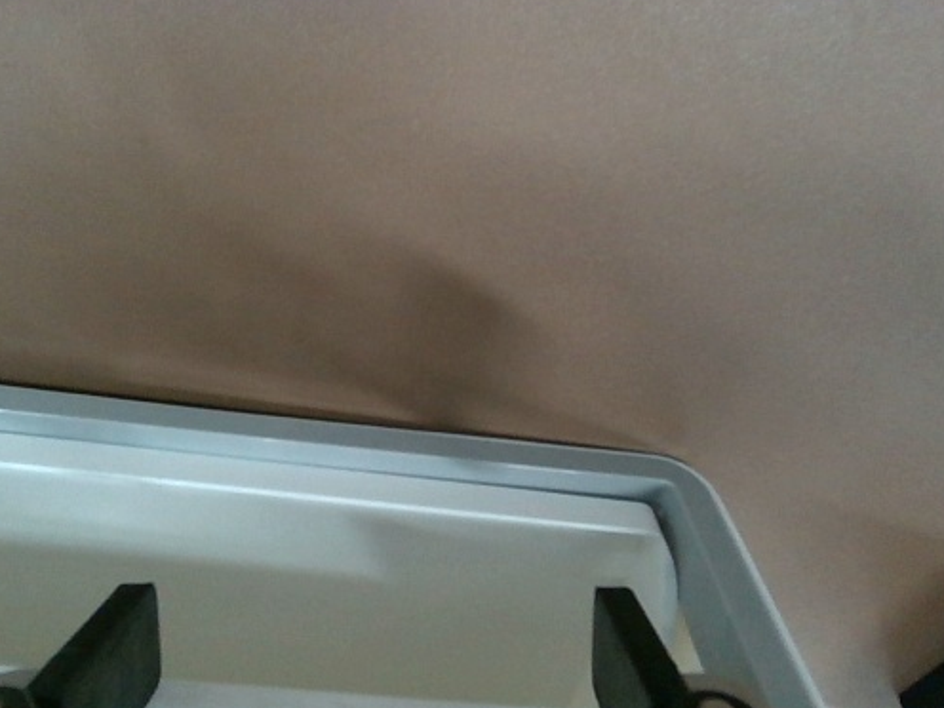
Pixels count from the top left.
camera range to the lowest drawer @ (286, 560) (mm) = 209
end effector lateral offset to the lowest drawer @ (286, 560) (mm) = left by 28
